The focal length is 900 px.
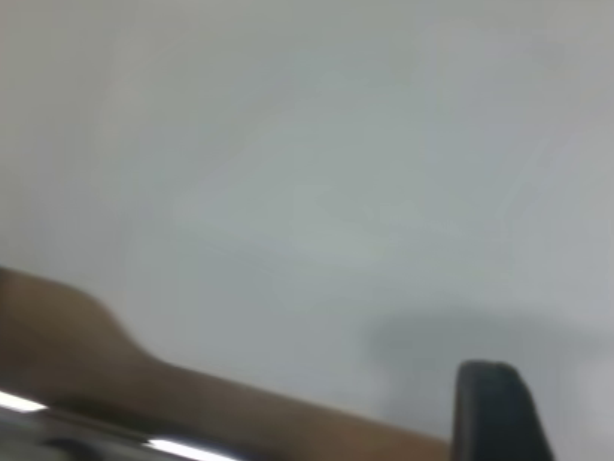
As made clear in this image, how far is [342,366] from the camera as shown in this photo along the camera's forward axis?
458 millimetres

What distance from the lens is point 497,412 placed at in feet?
0.36

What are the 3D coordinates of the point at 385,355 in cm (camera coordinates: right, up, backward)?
(3.9, -6.3, -45.8)

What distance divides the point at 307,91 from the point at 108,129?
107 millimetres

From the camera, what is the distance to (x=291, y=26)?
0.47 m

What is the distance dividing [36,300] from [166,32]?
157mm

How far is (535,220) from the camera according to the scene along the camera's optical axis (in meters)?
0.46

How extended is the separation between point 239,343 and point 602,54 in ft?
0.78

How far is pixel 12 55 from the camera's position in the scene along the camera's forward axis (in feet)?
1.57

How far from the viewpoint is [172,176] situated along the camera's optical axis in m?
0.47

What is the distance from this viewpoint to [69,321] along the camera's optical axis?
1.524 ft

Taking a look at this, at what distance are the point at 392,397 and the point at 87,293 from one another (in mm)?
164

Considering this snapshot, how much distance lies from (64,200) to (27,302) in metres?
0.06

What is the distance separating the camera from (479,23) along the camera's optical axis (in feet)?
1.55

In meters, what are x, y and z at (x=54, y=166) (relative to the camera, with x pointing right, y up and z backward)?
(-0.132, 0.034, -0.471)

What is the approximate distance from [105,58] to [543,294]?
0.26 m

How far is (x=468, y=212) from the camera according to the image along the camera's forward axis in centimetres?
46.3

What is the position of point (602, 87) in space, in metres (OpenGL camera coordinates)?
(0.150, 0.073, -0.466)
